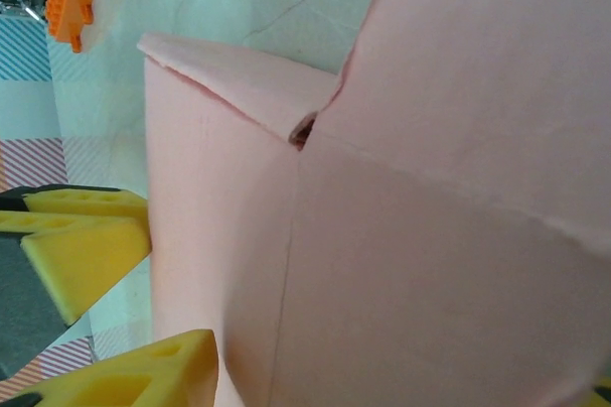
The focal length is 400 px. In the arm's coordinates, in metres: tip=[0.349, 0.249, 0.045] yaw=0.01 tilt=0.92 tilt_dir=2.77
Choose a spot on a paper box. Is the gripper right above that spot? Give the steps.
Paper box: pixel (413, 275)
Going straight down, the gripper lands at: (312, 350)
Gap right in the picture ~ 0.034 m
Gap up in the picture ~ 0.030 m
Picture right, in the arm's axes = (cos(yaw), sin(yaw)) = (cos(0.01), sin(0.01)) = (1.000, 0.010)
Picture up, in the arm's axes = (-sin(yaw), cos(yaw)) = (-0.010, 1.000)
Move = gap right * picture right + gap up * picture up = 0.034 * (1.000, 0.010) + 0.030 * (-0.010, 1.000) = (0.034, 0.030) m
New position = tip + move = (0.349, 0.249) + (0.034, 0.030) = (0.383, 0.279) m
Distance to move = sqrt(0.034**2 + 0.030**2) = 0.045 m
Lined up (within 0.02 m)? 0.045 >= 0.02, so no
